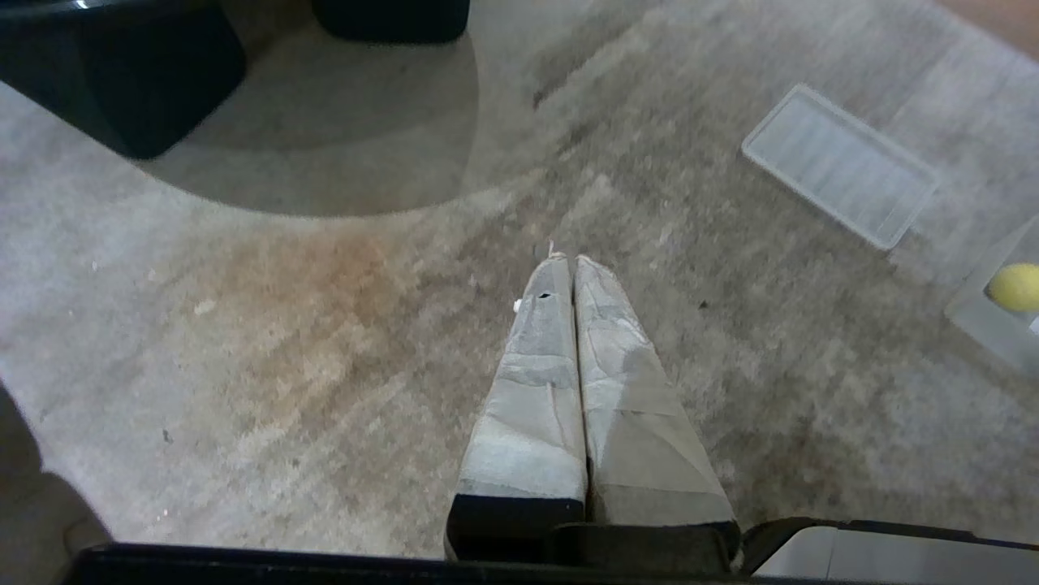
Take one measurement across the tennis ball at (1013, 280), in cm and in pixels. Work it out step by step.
Real span: about 6.3 cm
Edge pixels: (1013, 264), (1013, 310)
Apparent span = 310 - 264 = 46 px
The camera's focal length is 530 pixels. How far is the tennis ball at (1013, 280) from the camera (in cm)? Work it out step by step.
Depth = focal length * real span / apparent span = 530 * 6.3 / 46 = 72.6 cm
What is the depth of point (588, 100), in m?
0.855
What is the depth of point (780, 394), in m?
0.689
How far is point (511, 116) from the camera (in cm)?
83.8
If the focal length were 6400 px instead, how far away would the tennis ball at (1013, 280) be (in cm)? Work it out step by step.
Depth = focal length * real span / apparent span = 6400 * 6.3 / 46 = 876.5 cm
